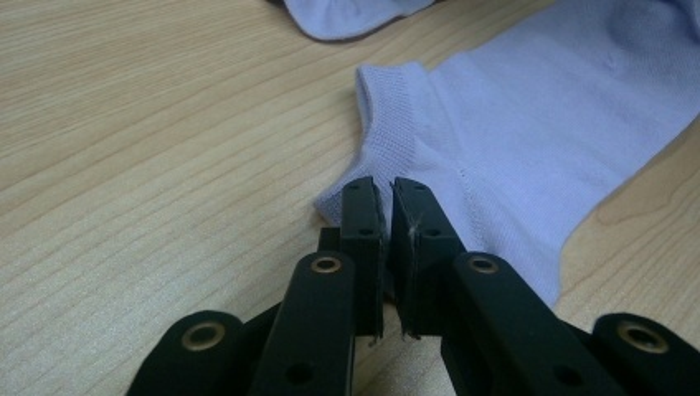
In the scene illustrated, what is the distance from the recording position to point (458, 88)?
146 millimetres

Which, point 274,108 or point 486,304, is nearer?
point 486,304

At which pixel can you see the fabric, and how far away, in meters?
(496,141), 0.135 meters

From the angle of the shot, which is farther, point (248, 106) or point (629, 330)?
point (248, 106)

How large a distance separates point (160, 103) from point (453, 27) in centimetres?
13.4

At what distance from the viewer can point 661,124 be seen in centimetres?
15.1

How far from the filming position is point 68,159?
11.4 centimetres

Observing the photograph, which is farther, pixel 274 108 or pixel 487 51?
pixel 487 51

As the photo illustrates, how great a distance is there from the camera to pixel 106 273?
0.098 metres

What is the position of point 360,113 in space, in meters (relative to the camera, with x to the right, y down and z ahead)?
(0.004, -0.031, 0.131)

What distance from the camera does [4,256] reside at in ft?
0.319

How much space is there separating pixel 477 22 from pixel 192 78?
0.136 meters

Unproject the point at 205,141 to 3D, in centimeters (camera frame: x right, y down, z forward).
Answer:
(-5.0, -2.0, 12.3)

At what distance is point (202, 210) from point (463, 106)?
0.104m

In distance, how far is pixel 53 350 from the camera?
88mm

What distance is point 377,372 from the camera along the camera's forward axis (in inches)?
3.71

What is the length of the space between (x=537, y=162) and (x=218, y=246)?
0.114 meters

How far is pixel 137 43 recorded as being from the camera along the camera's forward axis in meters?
0.142
